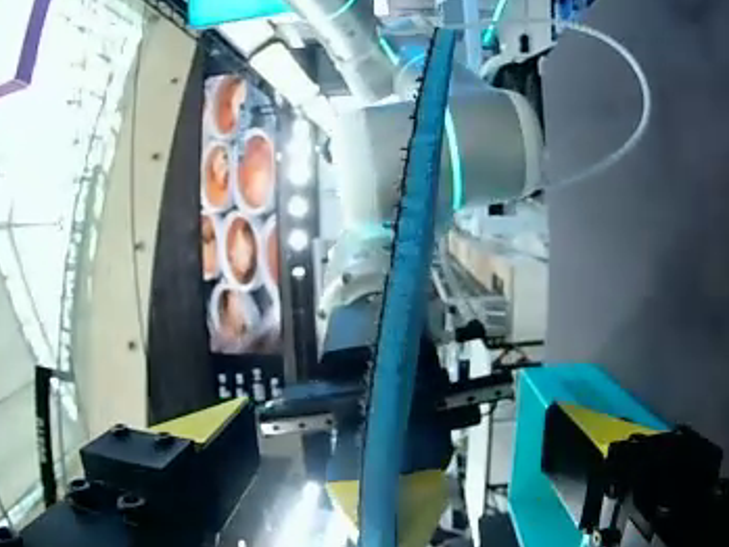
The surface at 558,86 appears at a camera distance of 81.6 cm.
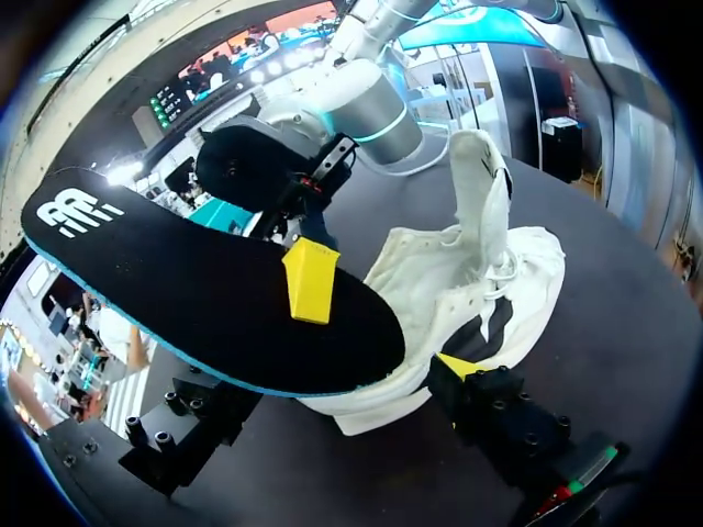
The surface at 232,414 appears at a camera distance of 6.8 cm.
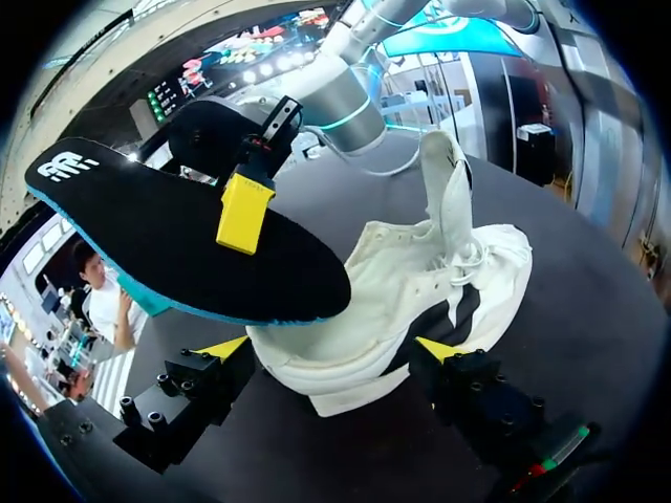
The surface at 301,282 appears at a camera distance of 11.4 cm.
